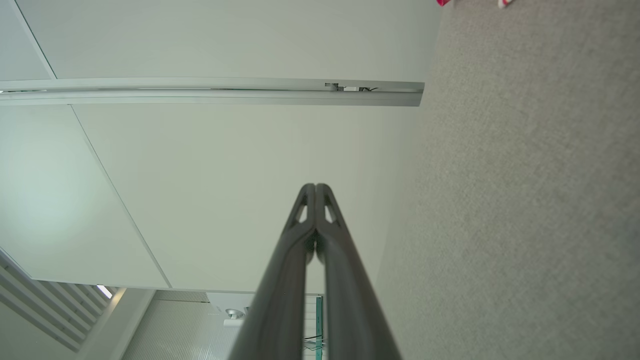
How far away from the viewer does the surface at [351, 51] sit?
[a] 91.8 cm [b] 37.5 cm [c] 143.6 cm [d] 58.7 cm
d
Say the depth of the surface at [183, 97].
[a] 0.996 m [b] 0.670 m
b
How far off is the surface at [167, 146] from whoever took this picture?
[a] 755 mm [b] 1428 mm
a
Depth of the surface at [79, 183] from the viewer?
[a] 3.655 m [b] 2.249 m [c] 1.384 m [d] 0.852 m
d
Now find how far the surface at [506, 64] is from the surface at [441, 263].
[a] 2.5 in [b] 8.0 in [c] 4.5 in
b
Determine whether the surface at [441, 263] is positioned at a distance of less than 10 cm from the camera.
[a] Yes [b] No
b
